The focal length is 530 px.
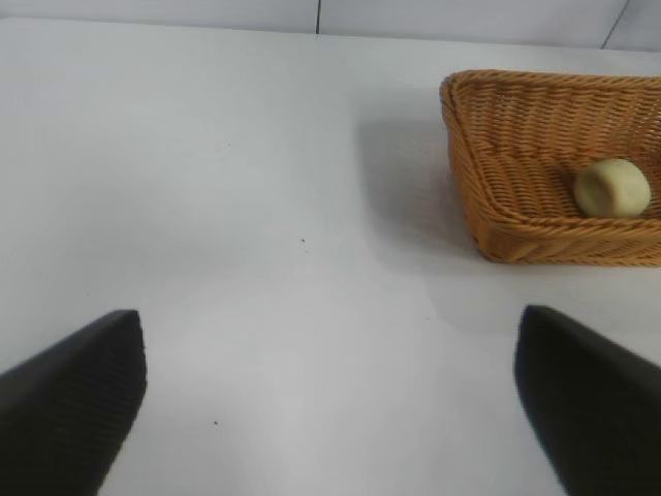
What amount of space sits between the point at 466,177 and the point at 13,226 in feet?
1.223

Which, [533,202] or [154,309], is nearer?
[154,309]

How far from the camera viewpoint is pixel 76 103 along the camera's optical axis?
0.546 m

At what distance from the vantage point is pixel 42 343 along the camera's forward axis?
1.254 feet

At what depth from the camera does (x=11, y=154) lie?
1.623 feet

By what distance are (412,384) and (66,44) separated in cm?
53.0

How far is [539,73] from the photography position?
0.500m

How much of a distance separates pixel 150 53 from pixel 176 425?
43.3 centimetres

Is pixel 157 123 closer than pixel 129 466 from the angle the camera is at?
No

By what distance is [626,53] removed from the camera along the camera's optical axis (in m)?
0.709

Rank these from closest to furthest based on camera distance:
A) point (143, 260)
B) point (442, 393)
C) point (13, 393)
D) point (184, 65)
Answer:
point (13, 393) < point (442, 393) < point (143, 260) < point (184, 65)

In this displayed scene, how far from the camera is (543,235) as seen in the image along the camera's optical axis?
0.383 meters

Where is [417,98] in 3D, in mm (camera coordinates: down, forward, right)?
(-154, 608, 92)

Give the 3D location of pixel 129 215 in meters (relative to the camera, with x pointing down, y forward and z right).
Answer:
(-0.016, 0.462, -0.179)

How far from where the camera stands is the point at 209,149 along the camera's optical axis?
1.720 ft

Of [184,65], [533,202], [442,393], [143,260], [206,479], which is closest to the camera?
[206,479]

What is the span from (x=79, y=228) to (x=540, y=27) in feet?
1.944

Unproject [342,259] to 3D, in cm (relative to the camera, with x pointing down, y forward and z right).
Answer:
(2.2, 45.4, 0.5)

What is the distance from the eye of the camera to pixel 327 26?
0.670 m

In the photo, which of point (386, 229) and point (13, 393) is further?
point (386, 229)

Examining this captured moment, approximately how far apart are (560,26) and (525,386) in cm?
68.6

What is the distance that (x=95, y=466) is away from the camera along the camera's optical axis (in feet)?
0.334

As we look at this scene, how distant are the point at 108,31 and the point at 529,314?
650 mm
